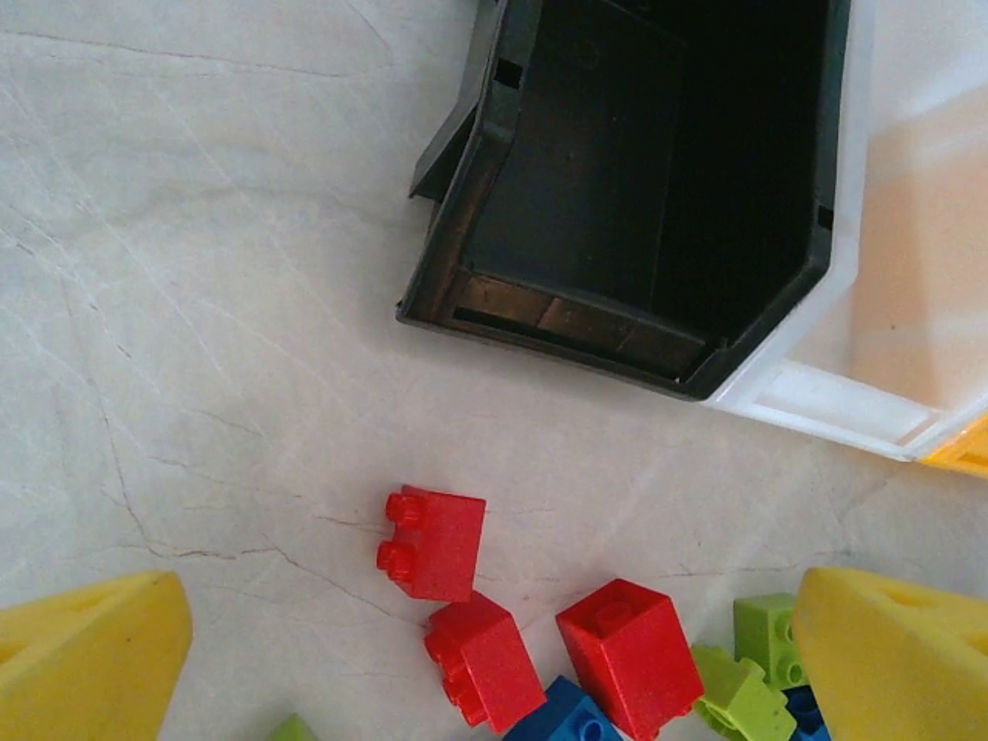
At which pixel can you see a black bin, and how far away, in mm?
587,201, 249mm
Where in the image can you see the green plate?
There isn't a green plate in this view.
